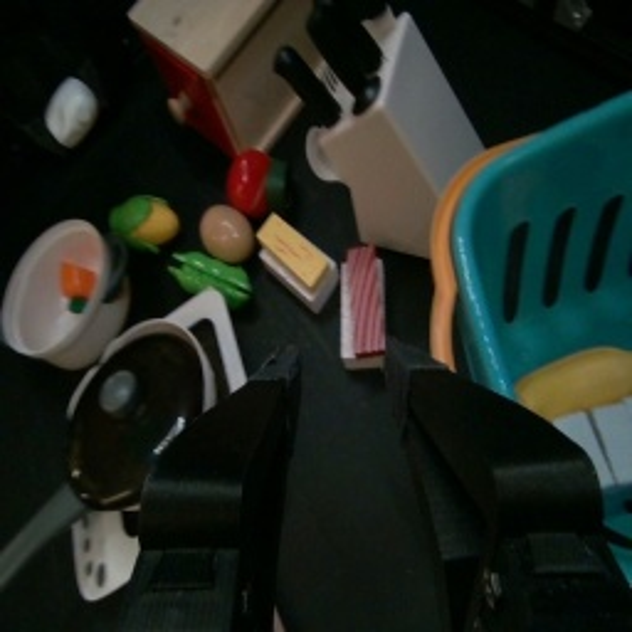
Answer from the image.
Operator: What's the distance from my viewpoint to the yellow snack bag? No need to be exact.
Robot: The camera can't see the yellow snack bag from here.
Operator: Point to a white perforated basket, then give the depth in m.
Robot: This image doesn't seem to have a white perforated basket in it.
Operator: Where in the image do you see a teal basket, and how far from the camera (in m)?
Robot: column 549, row 235, 0.26 meters
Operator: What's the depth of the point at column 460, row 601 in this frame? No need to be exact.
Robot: Roughly 0.10 meters
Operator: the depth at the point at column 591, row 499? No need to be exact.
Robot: Roughly 0.07 meters
